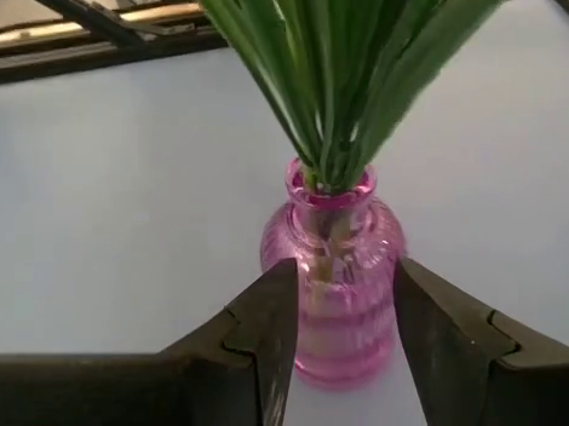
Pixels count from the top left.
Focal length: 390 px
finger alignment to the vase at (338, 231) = Left 0.002 m; up 0.007 m.
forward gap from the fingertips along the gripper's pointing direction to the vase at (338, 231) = 0.015 m.
